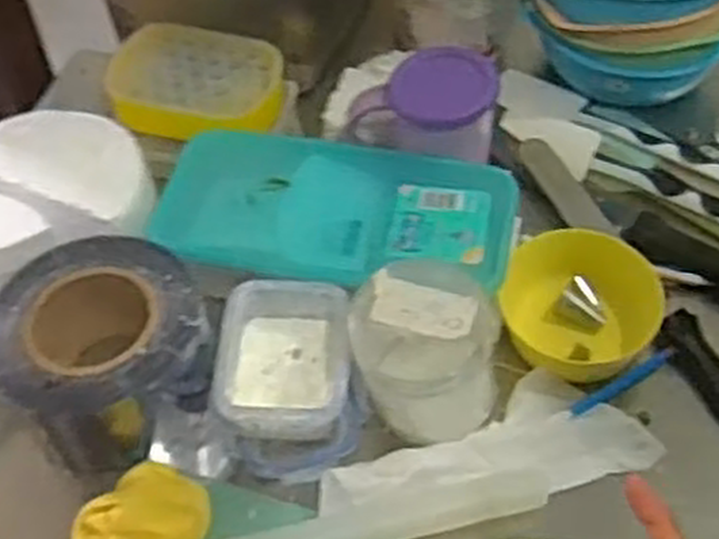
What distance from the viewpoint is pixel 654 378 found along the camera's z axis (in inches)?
28.01

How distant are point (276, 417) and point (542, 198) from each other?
291mm

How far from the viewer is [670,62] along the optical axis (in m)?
0.80

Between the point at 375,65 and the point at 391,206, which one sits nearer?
the point at 391,206

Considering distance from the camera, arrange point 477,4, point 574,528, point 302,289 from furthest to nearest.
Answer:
point 477,4 → point 302,289 → point 574,528

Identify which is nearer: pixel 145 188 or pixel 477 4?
pixel 145 188

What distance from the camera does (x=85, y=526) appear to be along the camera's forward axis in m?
0.64

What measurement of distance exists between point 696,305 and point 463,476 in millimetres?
241

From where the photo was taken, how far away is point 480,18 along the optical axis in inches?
33.56

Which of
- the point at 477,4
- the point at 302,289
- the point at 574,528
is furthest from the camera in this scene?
the point at 477,4

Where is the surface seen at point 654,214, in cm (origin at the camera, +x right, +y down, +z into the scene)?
(23.7, -4.4, 77.8)

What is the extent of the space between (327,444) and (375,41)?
0.42 m

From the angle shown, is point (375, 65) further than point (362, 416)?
Yes

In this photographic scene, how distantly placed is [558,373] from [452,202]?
0.475ft

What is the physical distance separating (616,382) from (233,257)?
0.29 meters

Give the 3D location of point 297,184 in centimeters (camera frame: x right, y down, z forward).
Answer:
(-4.4, -6.3, 74.0)

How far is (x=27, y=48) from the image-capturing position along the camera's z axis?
32.26 inches

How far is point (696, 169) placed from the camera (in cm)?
78.7

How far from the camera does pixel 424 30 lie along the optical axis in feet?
2.76

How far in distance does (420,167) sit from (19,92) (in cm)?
33.9

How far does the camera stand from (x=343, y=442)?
2.272 feet

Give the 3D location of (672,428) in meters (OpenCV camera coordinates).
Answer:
(0.216, 0.109, 0.678)

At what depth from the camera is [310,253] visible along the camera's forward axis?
721mm
